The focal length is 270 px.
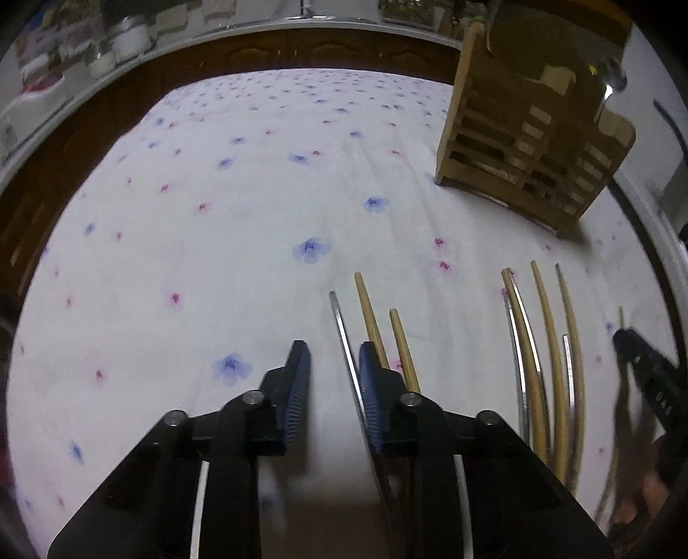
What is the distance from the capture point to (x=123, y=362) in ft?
0.36

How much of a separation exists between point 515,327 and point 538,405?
0.170ft

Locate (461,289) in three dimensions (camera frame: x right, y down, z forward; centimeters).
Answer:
(7.7, 0.4, 14.5)

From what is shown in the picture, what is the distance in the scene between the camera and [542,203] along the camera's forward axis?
16.1cm

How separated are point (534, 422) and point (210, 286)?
7.98 inches

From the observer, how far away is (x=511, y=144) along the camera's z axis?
0.453 feet

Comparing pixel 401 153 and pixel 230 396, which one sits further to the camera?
pixel 401 153

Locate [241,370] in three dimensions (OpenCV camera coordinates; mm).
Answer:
(-43, 42, 117)

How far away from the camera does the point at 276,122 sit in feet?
0.76

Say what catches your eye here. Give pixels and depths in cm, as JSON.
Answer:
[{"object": "metal chopstick", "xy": [342, 331], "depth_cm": 13.0}, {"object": "white cloth", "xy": [241, 181], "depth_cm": 18.3}, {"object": "slatted wooden utensil holder", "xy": [529, 146], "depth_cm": 13.1}]

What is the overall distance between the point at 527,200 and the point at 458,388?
164 mm

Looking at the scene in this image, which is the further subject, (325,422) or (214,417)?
(325,422)

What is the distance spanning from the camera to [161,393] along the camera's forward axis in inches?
4.20

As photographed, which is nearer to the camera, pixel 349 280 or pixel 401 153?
pixel 349 280

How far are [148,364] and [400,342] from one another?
134 mm

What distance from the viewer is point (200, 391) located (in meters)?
0.11

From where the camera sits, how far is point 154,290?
135mm

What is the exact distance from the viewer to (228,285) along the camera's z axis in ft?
0.46
